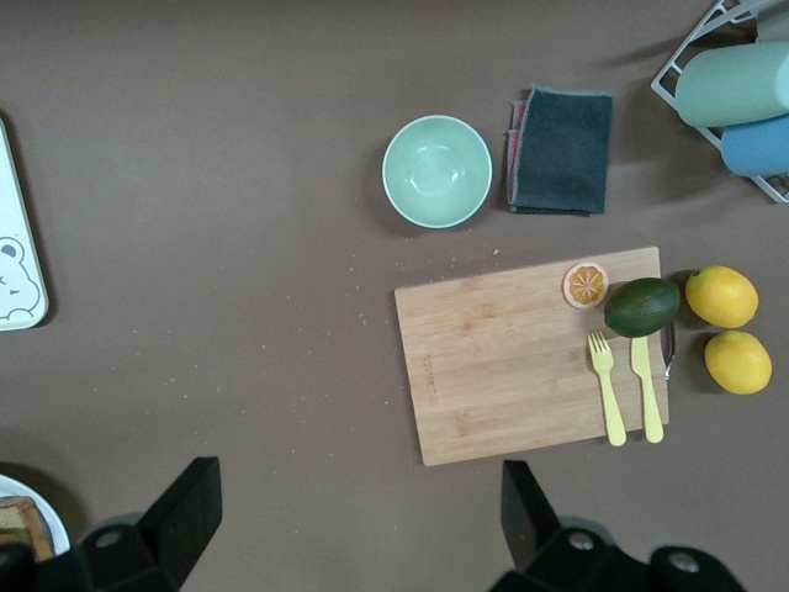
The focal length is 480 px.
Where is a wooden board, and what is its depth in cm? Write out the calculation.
Position in the image: (531, 354)
Endpoints: (525, 268), (554, 444)
Size in pixels = √((554 − 525)² + (444 − 268)²) = 178 px
Actual size ≈ 23.6 cm
Depth = focal length × actual size / size in pixels = 480 × 23.6 / 178 = 63.6 cm
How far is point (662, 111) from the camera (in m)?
0.564
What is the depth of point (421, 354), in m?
0.597
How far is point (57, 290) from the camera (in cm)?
58.7
